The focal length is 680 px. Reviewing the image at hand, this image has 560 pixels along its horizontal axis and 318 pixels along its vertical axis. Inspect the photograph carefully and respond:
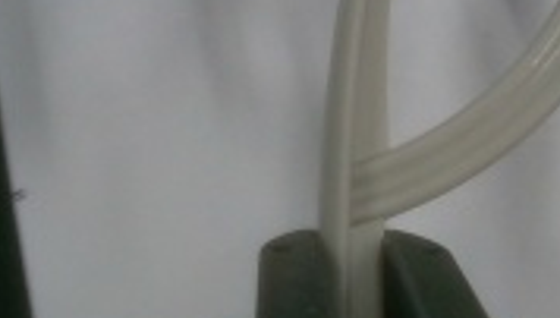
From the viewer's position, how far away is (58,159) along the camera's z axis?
0.587ft

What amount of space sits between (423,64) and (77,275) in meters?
0.10

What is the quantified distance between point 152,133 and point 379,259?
3.86 inches

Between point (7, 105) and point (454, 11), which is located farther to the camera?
point (7, 105)

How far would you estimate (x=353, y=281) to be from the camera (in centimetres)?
8.7

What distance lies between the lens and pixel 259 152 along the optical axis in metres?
0.17

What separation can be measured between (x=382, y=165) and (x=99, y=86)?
0.11 m

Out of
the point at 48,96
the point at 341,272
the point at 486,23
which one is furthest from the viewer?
the point at 48,96

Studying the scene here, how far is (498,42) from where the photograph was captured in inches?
6.32

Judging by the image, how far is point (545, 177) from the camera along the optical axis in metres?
0.15

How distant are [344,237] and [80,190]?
0.10 metres

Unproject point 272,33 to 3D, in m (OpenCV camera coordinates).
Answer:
(-0.002, -0.031, 0.175)

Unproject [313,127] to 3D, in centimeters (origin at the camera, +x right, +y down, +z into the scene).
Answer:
(0.8, -0.7, 16.5)

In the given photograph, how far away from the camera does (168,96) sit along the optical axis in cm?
17.7

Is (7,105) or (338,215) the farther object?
(7,105)

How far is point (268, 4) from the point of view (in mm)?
178

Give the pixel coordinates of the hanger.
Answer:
(350, 177)

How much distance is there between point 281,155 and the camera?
0.539ft
